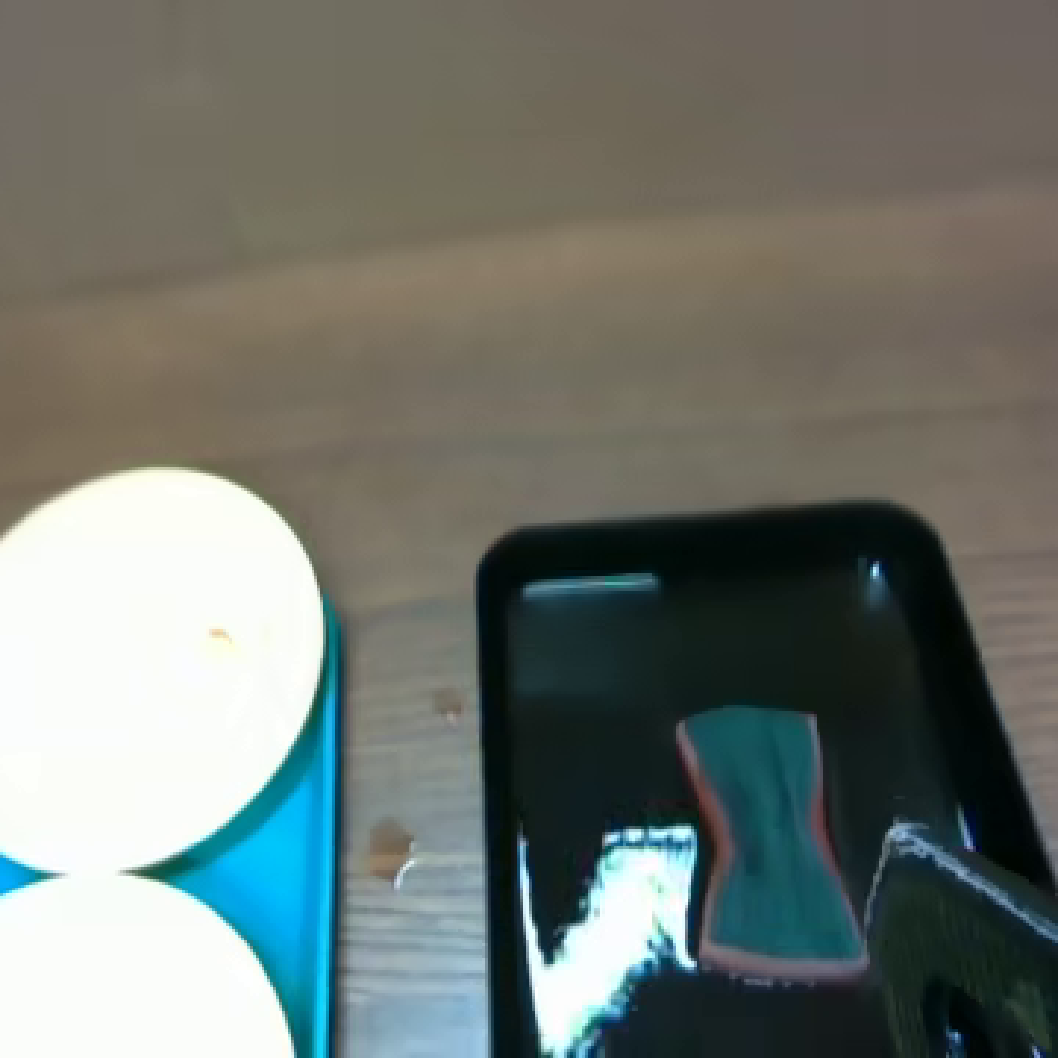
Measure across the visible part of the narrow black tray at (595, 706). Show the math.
Real size ≈ 18.9 cm
Edges: (485, 791), (1017, 775)
Apparent size = √((1017 - 485)² + (791 - 775)²) = 532 px
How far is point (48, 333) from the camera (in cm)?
59.9
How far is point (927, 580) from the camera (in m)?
0.382
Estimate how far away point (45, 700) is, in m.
0.436
